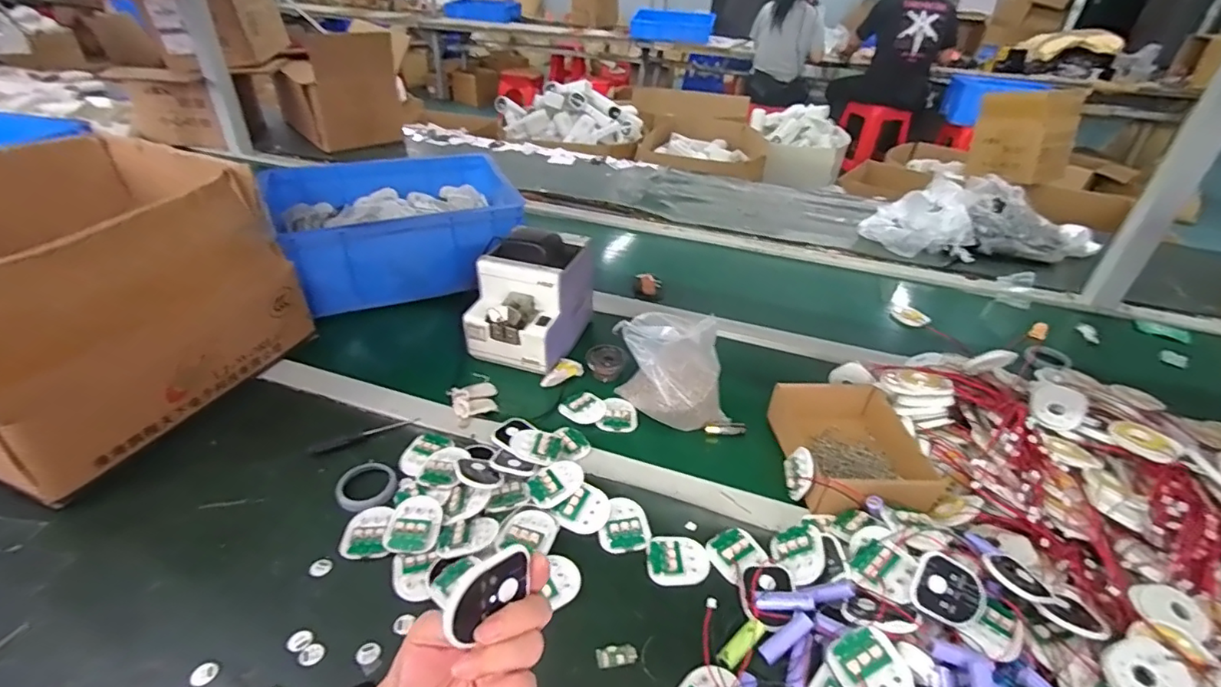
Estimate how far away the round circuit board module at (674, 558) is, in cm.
53.0
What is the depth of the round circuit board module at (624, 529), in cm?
55.8
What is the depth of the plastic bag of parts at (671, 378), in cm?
67.2
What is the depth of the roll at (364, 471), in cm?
58.9
